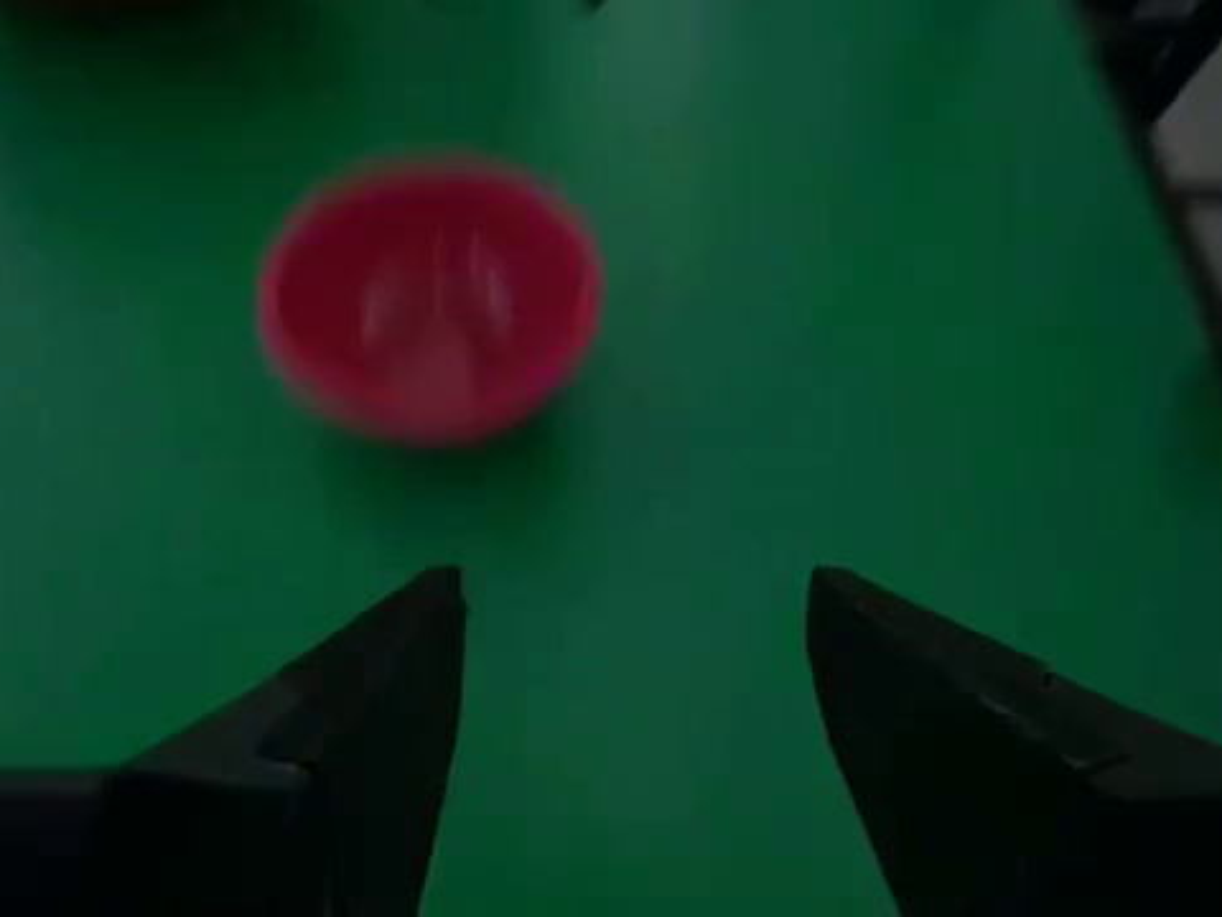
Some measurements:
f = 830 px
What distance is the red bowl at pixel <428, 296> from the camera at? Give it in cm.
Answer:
34.0 cm
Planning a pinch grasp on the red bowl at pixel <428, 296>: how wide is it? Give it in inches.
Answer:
4.6 in
